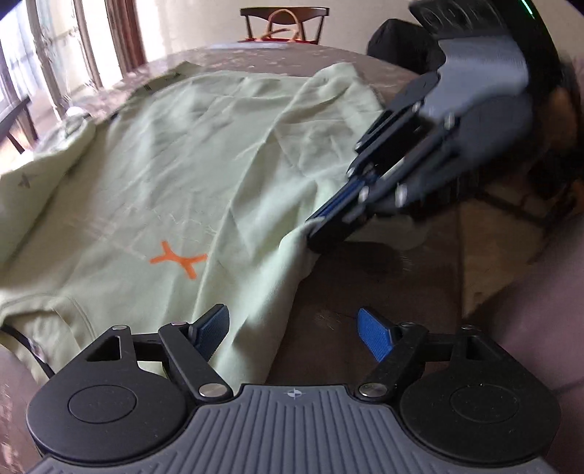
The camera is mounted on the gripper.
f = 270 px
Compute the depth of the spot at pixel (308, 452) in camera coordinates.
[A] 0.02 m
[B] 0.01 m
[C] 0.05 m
C
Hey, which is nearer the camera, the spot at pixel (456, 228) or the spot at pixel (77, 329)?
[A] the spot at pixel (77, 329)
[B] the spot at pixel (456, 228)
A
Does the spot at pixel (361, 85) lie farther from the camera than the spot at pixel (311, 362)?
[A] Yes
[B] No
A
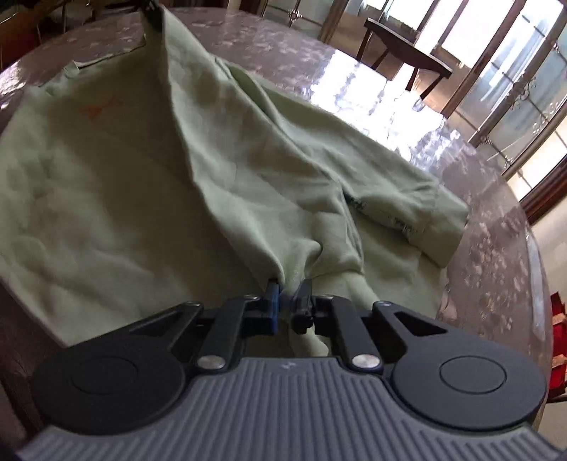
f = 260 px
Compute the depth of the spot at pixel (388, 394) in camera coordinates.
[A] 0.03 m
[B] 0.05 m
B
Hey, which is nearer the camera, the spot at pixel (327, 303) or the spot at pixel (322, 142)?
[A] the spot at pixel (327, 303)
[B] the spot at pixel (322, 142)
A
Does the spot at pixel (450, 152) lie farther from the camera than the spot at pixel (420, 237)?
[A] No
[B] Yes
B
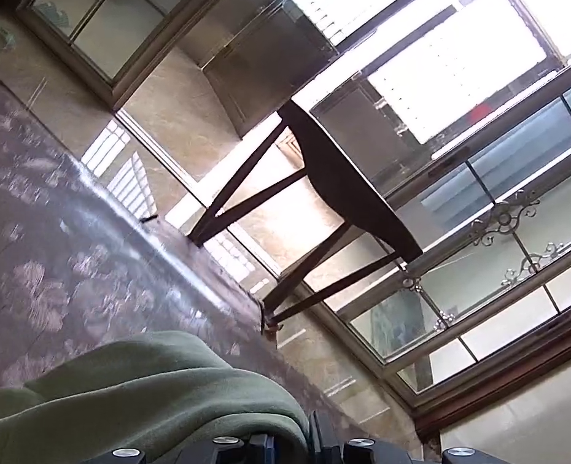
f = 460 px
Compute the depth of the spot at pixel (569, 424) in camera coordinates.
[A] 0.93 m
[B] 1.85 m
B
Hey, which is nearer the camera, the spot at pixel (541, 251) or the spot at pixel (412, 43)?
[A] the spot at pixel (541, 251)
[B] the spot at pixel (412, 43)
A
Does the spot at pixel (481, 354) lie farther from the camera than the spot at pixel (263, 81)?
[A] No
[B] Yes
A
